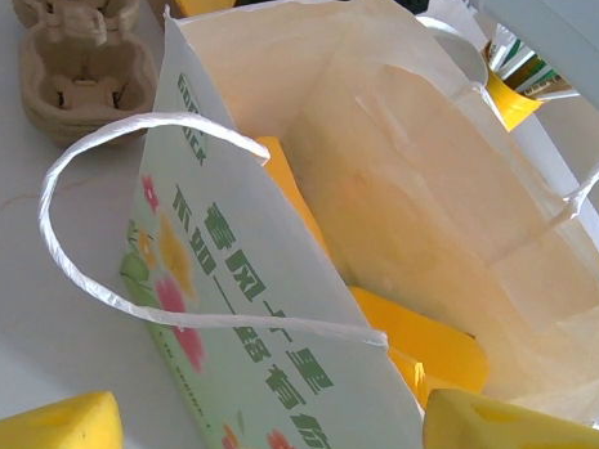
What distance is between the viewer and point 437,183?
0.272 m

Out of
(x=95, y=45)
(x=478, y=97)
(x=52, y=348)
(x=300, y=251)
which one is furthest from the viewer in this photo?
(x=95, y=45)

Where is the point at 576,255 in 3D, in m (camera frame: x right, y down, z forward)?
(0.120, 0.013, 0.227)

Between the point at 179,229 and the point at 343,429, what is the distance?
0.401 feet

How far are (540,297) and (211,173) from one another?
0.544 ft

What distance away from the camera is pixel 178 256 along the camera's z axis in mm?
267

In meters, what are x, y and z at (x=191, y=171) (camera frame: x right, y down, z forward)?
(-0.047, -0.023, 0.217)

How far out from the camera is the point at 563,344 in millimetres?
243

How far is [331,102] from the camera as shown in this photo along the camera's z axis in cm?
30.2

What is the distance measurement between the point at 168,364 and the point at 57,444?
0.321 meters

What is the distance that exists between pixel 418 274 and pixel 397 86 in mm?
113

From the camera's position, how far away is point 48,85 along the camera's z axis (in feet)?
1.303

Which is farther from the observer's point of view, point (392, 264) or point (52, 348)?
point (52, 348)

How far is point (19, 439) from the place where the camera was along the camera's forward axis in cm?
7.0

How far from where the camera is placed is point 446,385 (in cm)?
25.5

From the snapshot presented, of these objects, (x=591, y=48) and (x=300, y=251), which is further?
(x=591, y=48)

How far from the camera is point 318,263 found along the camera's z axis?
165 mm

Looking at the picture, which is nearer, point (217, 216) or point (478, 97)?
point (217, 216)

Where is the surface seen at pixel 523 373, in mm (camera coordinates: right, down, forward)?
(113, 76, 263)

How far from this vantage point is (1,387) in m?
0.328

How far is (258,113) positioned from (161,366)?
0.206m

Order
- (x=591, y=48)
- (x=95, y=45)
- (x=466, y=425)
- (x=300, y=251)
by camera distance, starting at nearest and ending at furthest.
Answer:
(x=466, y=425)
(x=300, y=251)
(x=591, y=48)
(x=95, y=45)

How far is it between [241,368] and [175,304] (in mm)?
72
